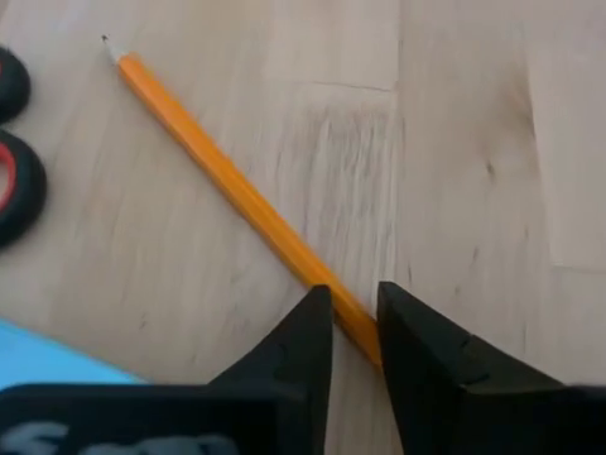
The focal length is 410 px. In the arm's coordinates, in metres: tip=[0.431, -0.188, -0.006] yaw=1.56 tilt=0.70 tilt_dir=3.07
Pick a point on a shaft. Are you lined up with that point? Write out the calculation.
Shaft: at (302, 257)
Where the gripper would land, going straight down: (351, 299)
Offset right in the image ≈ -0.014 m
Offset up in the image ≈ 0.010 m
Image right, in the arm's axes = (cos(yaw), sin(yaw)) = (cos(1.56), sin(1.56)) = (0.011, 1.000)
Image up, in the arm's axes = (-sin(yaw), cos(yaw)) = (-1.000, 0.011)
Move = offset right * image right + offset up * image up = -0.014 * (0.011, 1.000) + 0.010 * (-1.000, 0.011) = (-0.010, -0.014) m
Goal = tip + move = (0.431, -0.188) + (-0.010, -0.014) = (0.421, -0.202) m
Length of the move = sqrt((-0.010)^2 + (-0.014)^2) = 0.017 m
Lined up (within 0.02 m)? 0.017 < 0.02, so yes
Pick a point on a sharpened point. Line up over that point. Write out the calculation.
Sharpened point: at (109, 46)
Where the gripper would land, going straight down: (351, 299)
Offset right in the image ≈ -0.074 m
Offset up in the image ≈ 0.075 m
Image right, in the arm's axes = (cos(yaw), sin(yaw)) = (cos(1.56), sin(1.56)) = (0.011, 1.000)
Image up, in the arm's axes = (-sin(yaw), cos(yaw)) = (-1.000, 0.011)
Move = offset right * image right + offset up * image up = -0.074 * (0.011, 1.000) + 0.075 * (-1.000, 0.011) = (-0.076, -0.073) m
Goal = tip + move = (0.431, -0.188) + (-0.076, -0.073) = (0.355, -0.261) m
Length of the move = sqrt((-0.076)^2 + (-0.073)^2) = 0.105 m
Lined up before moving (within 0.02 m)? 0.105 >= 0.02, so no
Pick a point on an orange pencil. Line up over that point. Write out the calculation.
Orange pencil: at (210, 164)
Where the gripper would land, going straight down: (351, 299)
Offset right in the image ≈ -0.039 m
Offset up in the image ≈ 0.036 m
Image right, in the arm's axes = (cos(yaw), sin(yaw)) = (cos(1.56), sin(1.56)) = (0.011, 1.000)
Image up, in the arm's axes = (-sin(yaw), cos(yaw)) = (-1.000, 0.011)
Move = offset right * image right + offset up * image up = -0.039 * (0.011, 1.000) + 0.036 * (-1.000, 0.011) = (-0.036, -0.039) m
Goal = tip + move = (0.431, -0.188) + (-0.036, -0.039) = (0.395, -0.227) m
Length of the move = sqrt((-0.036)^2 + (-0.039)^2) = 0.053 m
Lined up before moving (within 0.02 m)? 0.053 >= 0.02, so no
